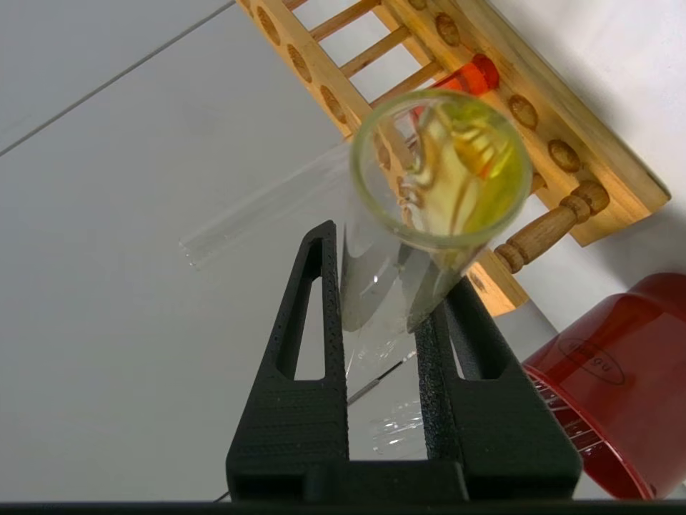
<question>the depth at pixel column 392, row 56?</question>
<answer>Around 34.3 centimeters.</answer>
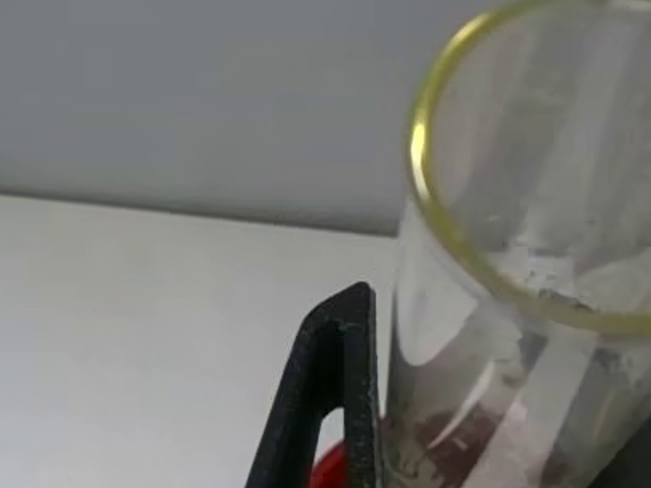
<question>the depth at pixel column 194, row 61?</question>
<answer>Around 36.1 centimeters.</answer>
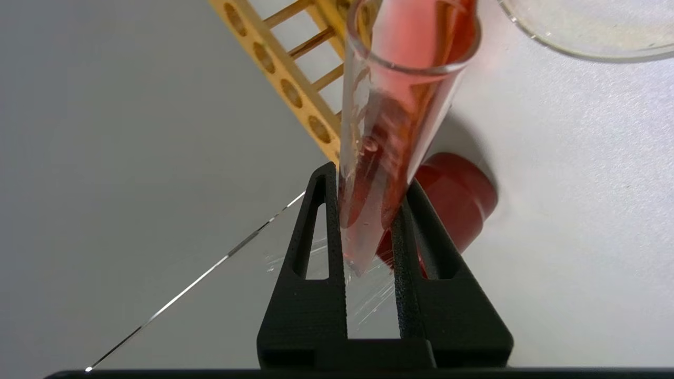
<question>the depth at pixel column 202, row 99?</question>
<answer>Around 40.5 centimeters.</answer>
